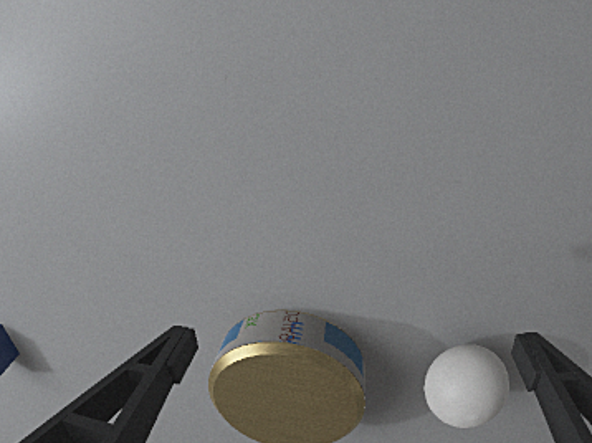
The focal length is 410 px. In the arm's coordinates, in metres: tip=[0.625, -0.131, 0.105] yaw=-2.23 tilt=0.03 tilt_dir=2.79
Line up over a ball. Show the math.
Ball: at (467, 385)
Where the gripper would land: (356, 217)
Offset right in the picture ≈ 0.055 m
Offset up in the picture ≈ -0.073 m
Picture right, in the arm's axes = (cos(yaw), sin(yaw)) = (cos(-2.23), sin(-2.23)) = (-0.612, -0.790)
Picture up, in the arm's axes = (-sin(yaw), cos(yaw)) = (0.790, -0.612)
Move = offset right * picture right + offset up * picture up = 0.055 * (-0.612, -0.790) + (-0.073) * (0.790, -0.612) = (-0.091, 0.001) m
Target = tip + move = (0.625, -0.131) + (-0.091, 0.001) = (0.534, -0.130) m
Length of the move = sqrt((-0.091)^2 + 0.001^2) = 0.091 m
Already lined up (within 0.02 m)? 0.091 >= 0.02, so no
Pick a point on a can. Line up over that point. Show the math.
Can: at (288, 381)
Where the gripper would land: (356, 217)
Offset right in the picture ≈ -0.033 m
Offset up in the picture ≈ -0.072 m
Picture right, in the arm's axes = (cos(yaw), sin(yaw)) = (cos(-2.23), sin(-2.23)) = (-0.612, -0.790)
Picture up, in the arm's axes = (-sin(yaw), cos(yaw)) = (0.790, -0.612)
Move = offset right * picture right + offset up * picture up = -0.033 * (-0.612, -0.790) + (-0.072) * (0.790, -0.612) = (-0.037, 0.070) m
Target = tip + move = (0.625, -0.131) + (-0.037, 0.070) = (0.588, -0.061) m
Length of the move = sqrt((-0.037)^2 + 0.070^2) = 0.079 m
Already lined up (within 0.02 m)? 0.079 >= 0.02, so no
